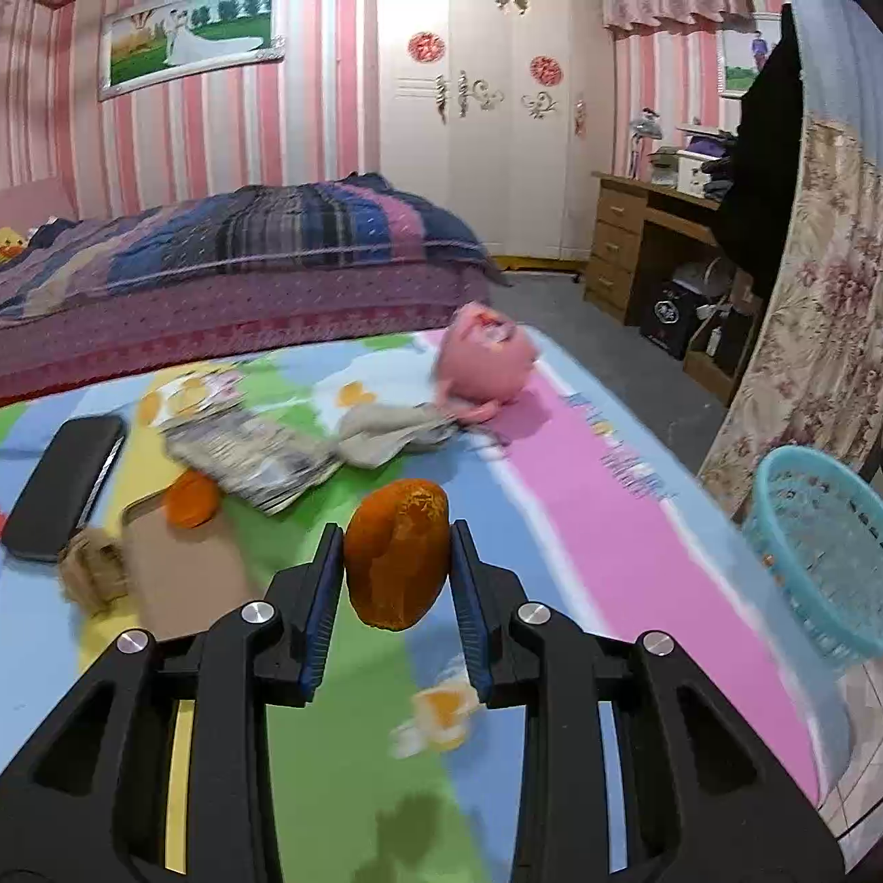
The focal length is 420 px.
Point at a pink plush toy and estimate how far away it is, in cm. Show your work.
Location: (486, 360)
Endpoints: (441, 344), (520, 389)
Apparent size = √((520 - 441)² + (389 - 344)²) = 91 px
Physical size ≈ 7.4 cm
Distance = focal length × physical size / apparent size = 420 × 7.4 / 91 = 34.2 cm
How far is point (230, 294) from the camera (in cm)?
94.9
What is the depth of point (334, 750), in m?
0.146
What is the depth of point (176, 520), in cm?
24.0
